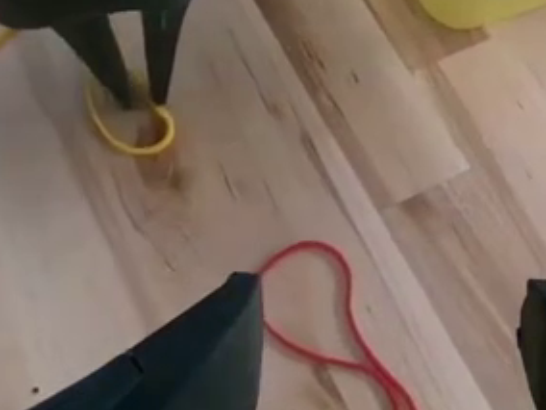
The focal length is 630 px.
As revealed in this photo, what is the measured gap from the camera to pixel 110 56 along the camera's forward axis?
231 mm

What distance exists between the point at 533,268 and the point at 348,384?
0.081 metres

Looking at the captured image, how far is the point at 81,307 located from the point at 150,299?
2.3cm

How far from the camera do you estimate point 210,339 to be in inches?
3.14

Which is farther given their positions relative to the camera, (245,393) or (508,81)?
(508,81)

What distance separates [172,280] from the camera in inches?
8.81

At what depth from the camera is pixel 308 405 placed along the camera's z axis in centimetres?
20.7

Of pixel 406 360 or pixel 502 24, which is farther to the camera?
pixel 502 24

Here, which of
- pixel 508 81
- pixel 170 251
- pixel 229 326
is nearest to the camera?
pixel 229 326

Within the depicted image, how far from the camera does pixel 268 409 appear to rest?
0.680ft

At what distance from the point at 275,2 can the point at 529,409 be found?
19.0cm

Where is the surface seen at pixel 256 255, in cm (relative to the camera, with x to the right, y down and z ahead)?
(-0.5, 1.8, 22.7)

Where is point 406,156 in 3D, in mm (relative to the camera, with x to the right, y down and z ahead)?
(53, -19, 242)

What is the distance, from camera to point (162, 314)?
8.64 inches

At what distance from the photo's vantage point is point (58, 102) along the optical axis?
25.1cm

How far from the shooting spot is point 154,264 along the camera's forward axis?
226mm

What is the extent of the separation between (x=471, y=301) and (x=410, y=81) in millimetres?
94

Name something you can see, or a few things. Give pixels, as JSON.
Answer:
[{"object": "red rubber band", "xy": [348, 357]}]
